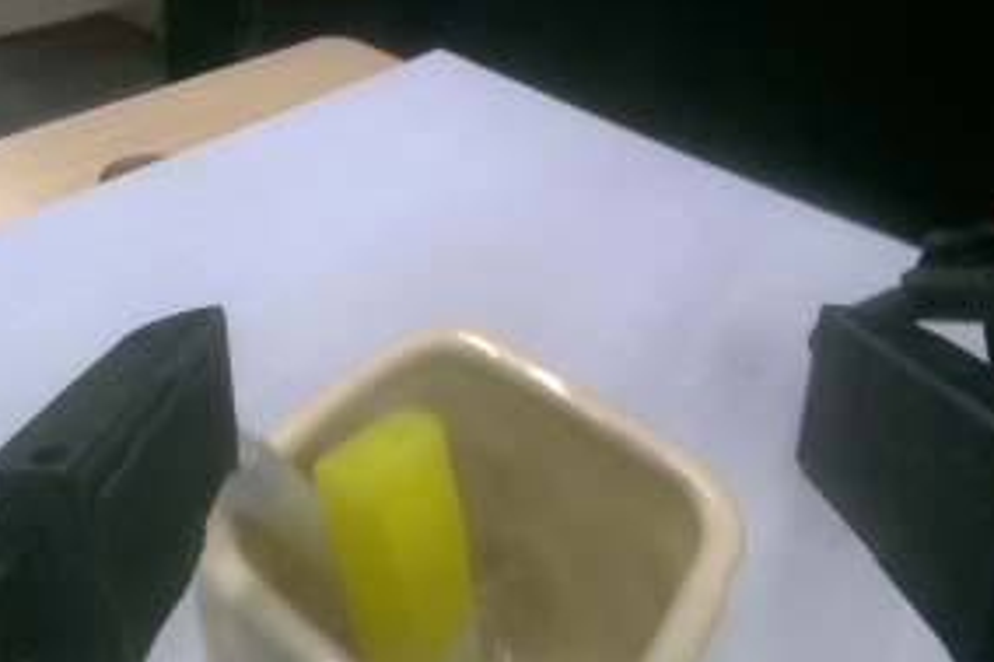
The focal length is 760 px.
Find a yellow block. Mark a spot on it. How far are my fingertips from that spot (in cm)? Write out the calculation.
Where the fingertips would meet: at (509, 352), depth ≈ 11.4 cm
Yellow block: at (400, 541), depth ≈ 12.4 cm
Forward = object depth - fingertip depth = 12.4 - 11.4 = 1.0 cm
Right of the fingertips ≈ -1.7 cm
Down from the fingertips ≈ 3.2 cm
Distance = sqrt(forward^2 + right^2 + down^2) = sqrt(1.0^2 + (-1.7)^2 + 3.2^2) = 3.8 cm
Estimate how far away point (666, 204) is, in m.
0.44
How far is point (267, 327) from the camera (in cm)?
31.9
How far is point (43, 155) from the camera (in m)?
0.43
